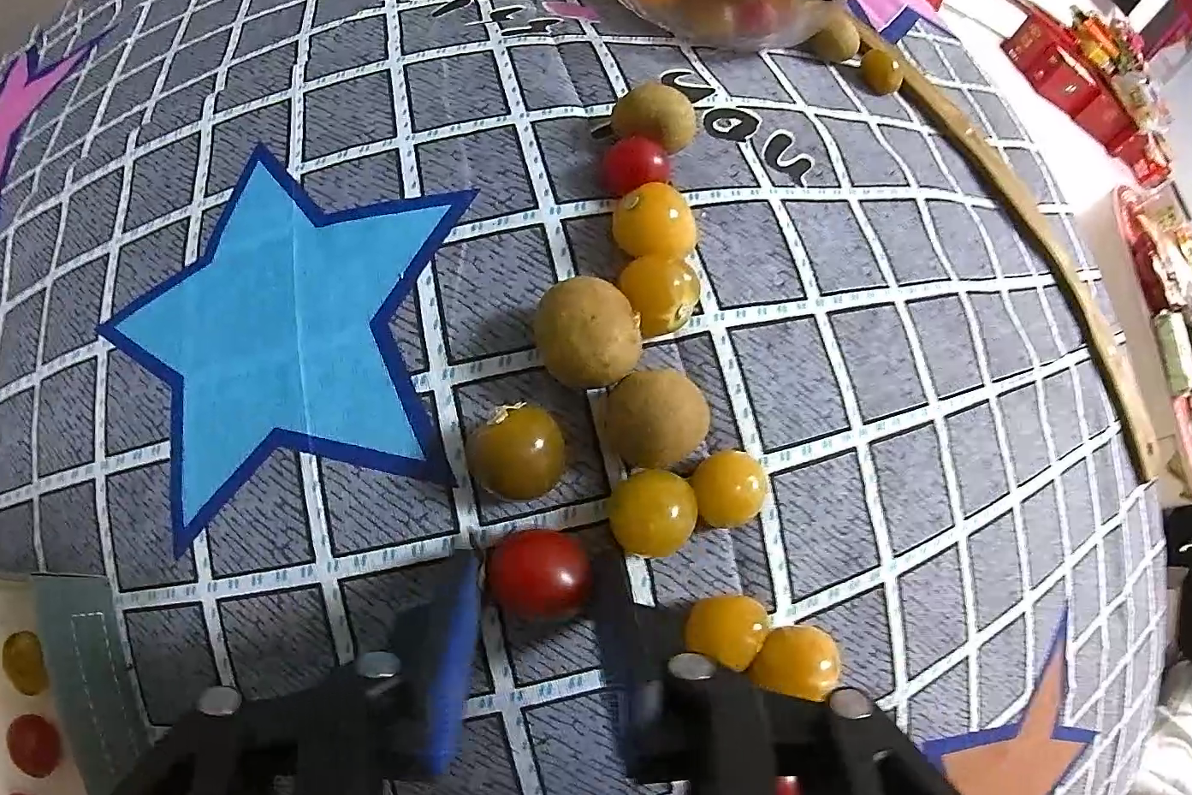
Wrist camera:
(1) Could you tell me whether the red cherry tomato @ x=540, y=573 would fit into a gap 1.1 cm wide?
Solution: no
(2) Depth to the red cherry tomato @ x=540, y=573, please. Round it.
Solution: 11 cm
